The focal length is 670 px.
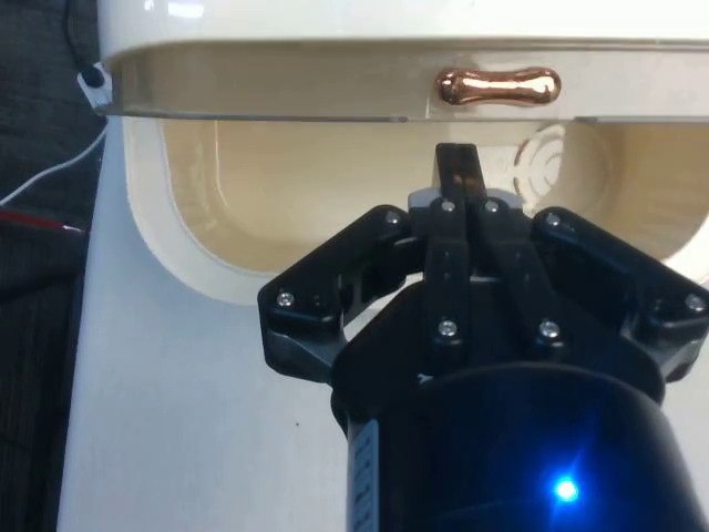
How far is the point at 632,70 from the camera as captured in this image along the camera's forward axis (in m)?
0.252

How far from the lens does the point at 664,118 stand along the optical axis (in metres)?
0.273

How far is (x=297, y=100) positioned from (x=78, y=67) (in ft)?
3.850

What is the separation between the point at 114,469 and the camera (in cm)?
55.1

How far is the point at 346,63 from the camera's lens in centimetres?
25.0

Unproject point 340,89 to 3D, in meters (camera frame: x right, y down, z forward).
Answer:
(-0.006, -0.073, 0.262)

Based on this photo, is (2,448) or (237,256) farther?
(2,448)

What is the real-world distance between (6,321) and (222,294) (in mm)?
1039

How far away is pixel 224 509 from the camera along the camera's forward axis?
0.555m

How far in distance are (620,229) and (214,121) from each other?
0.298m

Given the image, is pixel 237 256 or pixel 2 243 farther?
pixel 2 243

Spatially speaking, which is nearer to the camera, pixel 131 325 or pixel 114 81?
pixel 114 81

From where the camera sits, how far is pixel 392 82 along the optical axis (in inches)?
10.16

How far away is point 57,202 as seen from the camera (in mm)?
1329

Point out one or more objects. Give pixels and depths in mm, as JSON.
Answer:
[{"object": "small copper handle", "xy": [495, 85], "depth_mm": 253}]

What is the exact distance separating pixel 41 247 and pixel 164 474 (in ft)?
3.101

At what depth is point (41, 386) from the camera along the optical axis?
4.121ft

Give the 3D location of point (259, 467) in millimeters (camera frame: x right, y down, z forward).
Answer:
(-79, 154, 549)
